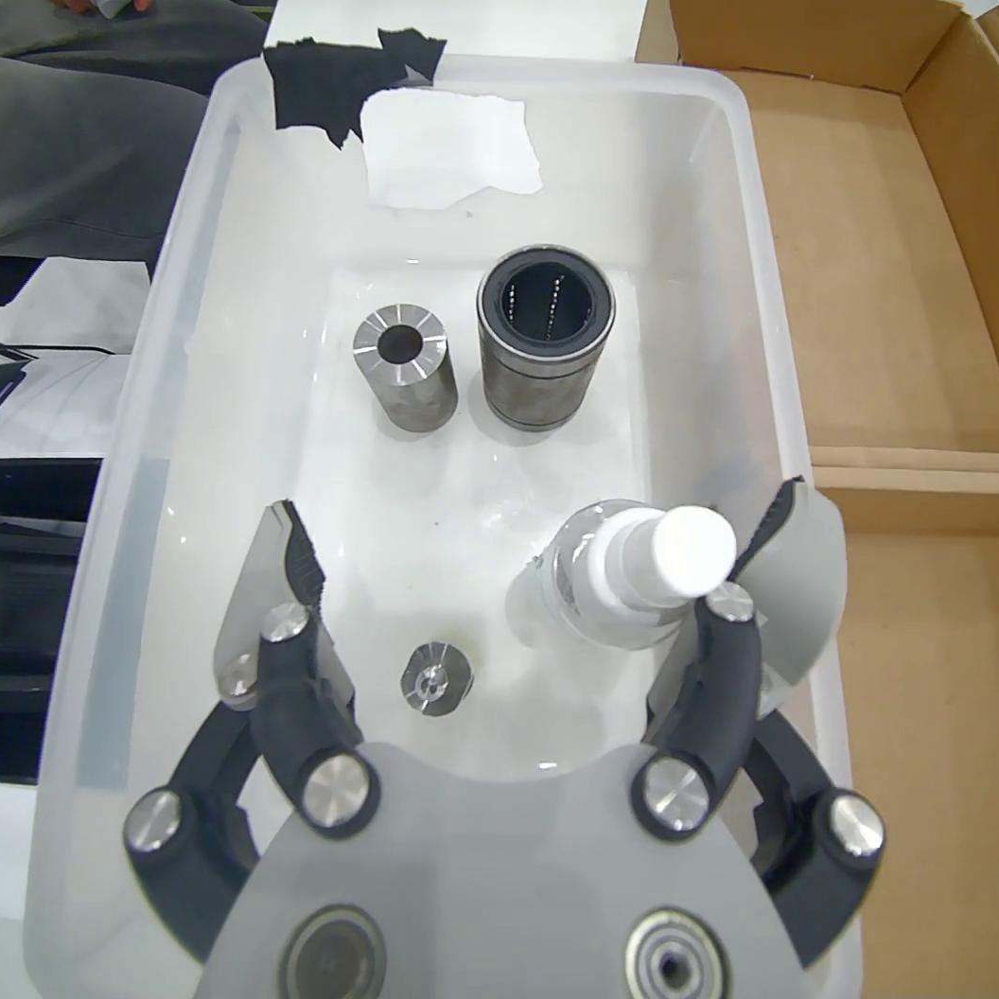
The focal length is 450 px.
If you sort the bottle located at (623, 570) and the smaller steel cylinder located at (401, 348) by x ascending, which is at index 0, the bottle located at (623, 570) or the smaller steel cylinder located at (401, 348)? the smaller steel cylinder
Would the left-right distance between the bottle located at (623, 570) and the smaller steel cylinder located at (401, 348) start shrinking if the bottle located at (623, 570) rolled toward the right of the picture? no
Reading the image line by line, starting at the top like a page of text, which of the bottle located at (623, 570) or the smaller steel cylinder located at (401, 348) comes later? the bottle
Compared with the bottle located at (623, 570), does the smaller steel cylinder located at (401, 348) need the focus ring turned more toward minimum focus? no
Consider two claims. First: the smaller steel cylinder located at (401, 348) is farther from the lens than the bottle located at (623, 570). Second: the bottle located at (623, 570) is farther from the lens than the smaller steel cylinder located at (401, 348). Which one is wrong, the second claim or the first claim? the second claim
